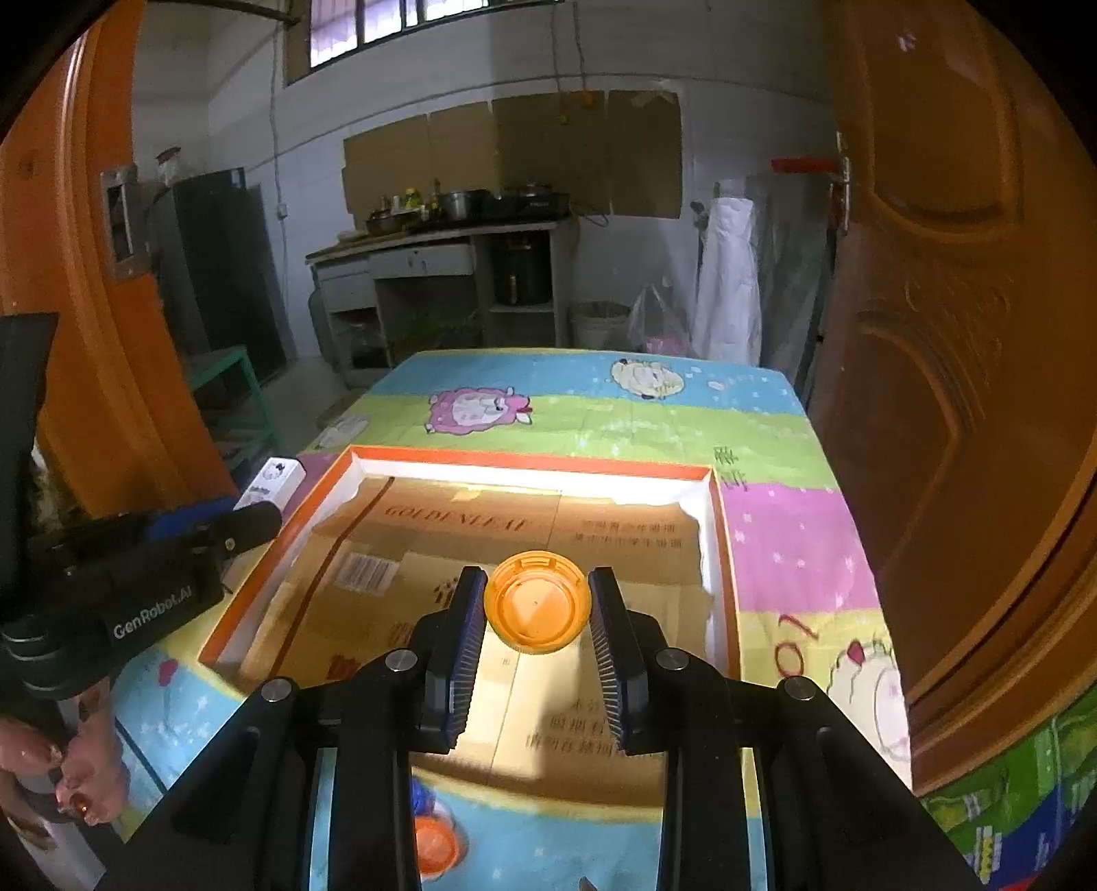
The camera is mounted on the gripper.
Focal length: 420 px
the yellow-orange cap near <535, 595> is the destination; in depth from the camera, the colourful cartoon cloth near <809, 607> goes closer
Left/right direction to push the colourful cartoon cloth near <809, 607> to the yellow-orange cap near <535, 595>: left.
